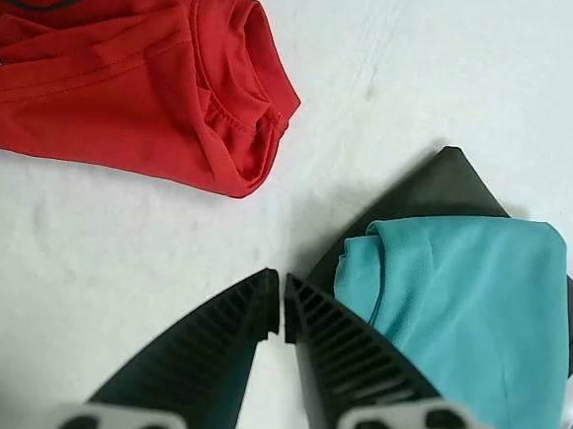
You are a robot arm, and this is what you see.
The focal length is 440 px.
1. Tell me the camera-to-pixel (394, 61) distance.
Roughly 0.274 m.
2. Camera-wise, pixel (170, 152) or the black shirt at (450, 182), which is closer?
Pixel (170, 152) is nearer the lens.
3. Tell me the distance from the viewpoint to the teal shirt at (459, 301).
The depth is 0.249 m.
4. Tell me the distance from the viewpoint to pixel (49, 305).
Looks like 0.253 m.
